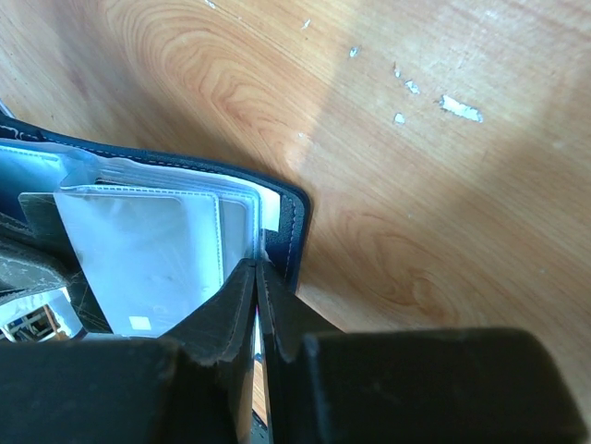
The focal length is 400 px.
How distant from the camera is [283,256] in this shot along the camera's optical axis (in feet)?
0.442

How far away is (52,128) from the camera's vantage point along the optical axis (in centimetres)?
26.8

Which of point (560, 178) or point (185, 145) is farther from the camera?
point (185, 145)

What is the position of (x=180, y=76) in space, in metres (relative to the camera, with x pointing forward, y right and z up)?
(0.138, -0.041, 0.052)

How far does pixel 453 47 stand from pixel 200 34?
0.079 meters

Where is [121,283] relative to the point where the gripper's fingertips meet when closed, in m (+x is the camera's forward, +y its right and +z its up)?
(0.002, -0.050, -0.007)

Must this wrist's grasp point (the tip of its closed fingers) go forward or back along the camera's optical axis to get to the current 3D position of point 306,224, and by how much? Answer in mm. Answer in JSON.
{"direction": "back", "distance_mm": 23}

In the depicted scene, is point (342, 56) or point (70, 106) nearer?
point (342, 56)

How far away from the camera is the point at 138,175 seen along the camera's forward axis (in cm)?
12.9

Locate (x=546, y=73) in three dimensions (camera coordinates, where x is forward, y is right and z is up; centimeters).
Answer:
(6.9, 4.2, 2.5)

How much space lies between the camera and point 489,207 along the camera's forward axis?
0.086 meters

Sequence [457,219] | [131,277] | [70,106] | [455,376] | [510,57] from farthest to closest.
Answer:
[70,106], [131,277], [457,219], [510,57], [455,376]

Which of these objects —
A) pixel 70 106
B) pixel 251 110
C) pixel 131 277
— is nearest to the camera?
pixel 251 110

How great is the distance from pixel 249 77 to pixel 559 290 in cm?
9.3

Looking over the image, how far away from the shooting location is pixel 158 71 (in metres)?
0.146

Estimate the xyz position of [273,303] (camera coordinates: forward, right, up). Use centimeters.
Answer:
(9.8, -0.6, -2.0)

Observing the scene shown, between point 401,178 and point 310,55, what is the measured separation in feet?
0.123

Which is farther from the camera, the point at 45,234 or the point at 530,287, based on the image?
the point at 45,234

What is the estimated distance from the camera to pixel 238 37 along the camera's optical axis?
111mm

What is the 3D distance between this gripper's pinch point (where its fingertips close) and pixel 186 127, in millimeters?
59

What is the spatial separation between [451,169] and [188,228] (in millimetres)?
84

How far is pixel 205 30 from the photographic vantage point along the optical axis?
0.119 m

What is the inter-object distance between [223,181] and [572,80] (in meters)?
0.091

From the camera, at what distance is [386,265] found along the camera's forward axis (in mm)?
112

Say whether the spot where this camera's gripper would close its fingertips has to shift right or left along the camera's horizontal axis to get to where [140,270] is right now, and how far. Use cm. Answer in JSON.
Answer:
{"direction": "left", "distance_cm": 4.1}

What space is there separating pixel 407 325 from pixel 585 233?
53 mm

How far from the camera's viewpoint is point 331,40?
9.3 cm
